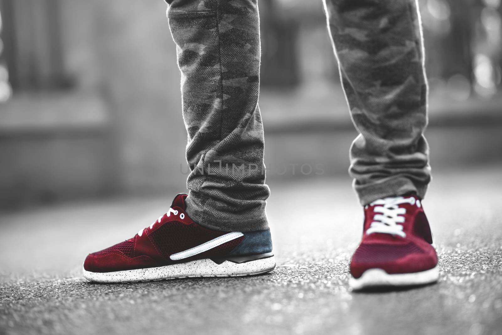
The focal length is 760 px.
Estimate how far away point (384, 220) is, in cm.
109.5
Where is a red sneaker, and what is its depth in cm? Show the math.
Position in the image: (181, 252)
Opposite edges: (86, 258), (271, 246)
Size in pixels = sqrt((271 - 86)^2 + (258 - 246)^2) = 185 px
True size ≈ 29.2 cm
Distance from the camera = focal length * true size / size in pixels = 760 * 29.2 / 185 = 120.0 cm
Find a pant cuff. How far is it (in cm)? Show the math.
Position in the image: (225, 218)
Opposite edges: (184, 210), (268, 226)
Size in pixels = sqrt((268 - 184)^2 + (226 - 210)^2) = 86 px
True size ≈ 13.2 cm
Distance from the camera = focal length * true size / size in pixels = 760 * 13.2 / 86 = 116.7 cm
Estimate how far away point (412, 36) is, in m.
1.11
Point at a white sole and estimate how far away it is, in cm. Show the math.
Position in the image: (185, 271)
Opposite edges: (85, 277), (275, 264)
Size in pixels = sqrt((275 - 85)^2 + (277 - 264)^2) = 190 px
True size ≈ 29.9 cm
Distance from the camera = focal length * true size / size in pixels = 760 * 29.9 / 190 = 119.6 cm
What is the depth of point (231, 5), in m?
1.18
